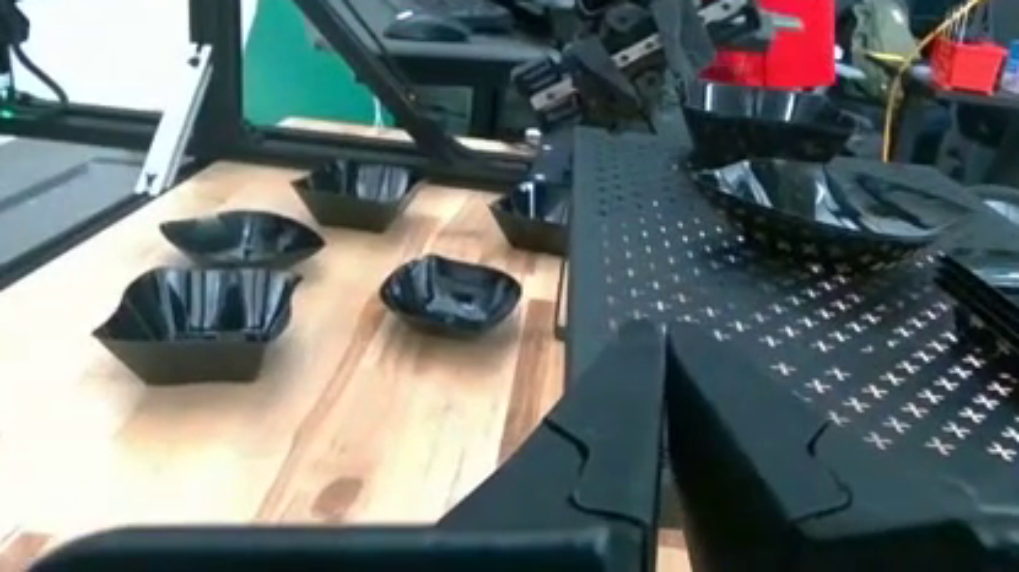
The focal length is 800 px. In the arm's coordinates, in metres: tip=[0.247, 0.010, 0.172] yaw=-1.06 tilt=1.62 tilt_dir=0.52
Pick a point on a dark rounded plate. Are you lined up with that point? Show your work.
Dark rounded plate: at (457, 298)
Where the gripper would land if it went straight down: below the image
Offset right in the image ≈ -0.082 m
Offset up in the image ≈ 0.366 m
Image right, in the arm's axes = (cos(yaw), sin(yaw)) = (cos(-1.06), sin(-1.06)) = (0.489, -0.872)
Image up, in the arm's axes = (-sin(yaw), cos(yaw)) = (0.872, 0.489)
Move = offset right × image right + offset up × image up = -0.082 × (0.489, -0.872) + 0.366 × (0.872, 0.489) = (0.279, 0.250) m
Target = tip + move = (0.247, 0.010) + (0.279, 0.250) = (0.526, 0.260) m
Distance to move = √(0.279² + 0.250²) = 0.375 m
Lined up (within 0.02 m)? 0.375 ≥ 0.02, so no
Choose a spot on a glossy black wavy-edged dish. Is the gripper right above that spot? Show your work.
Glossy black wavy-edged dish: at (195, 322)
Where the gripper would land if it went straight down: below the image
Offset right in the image ≈ -0.224 m
Offset up in the image ≈ 0.311 m
Image right, in the arm's axes = (cos(yaw), sin(yaw)) = (cos(-1.06), sin(-1.06)) = (0.489, -0.872)
Image up, in the arm's axes = (-sin(yaw), cos(yaw)) = (0.872, 0.489)
Move = offset right × image right + offset up × image up = -0.224 × (0.489, -0.872) + 0.311 × (0.872, 0.489) = (0.162, 0.347) m
Target = tip + move = (0.247, 0.010) + (0.162, 0.347) = (0.409, 0.357) m
Distance to move = √(0.162² + 0.347²) = 0.383 m
Lined up (within 0.02 m)? 0.383 ≥ 0.02, so no
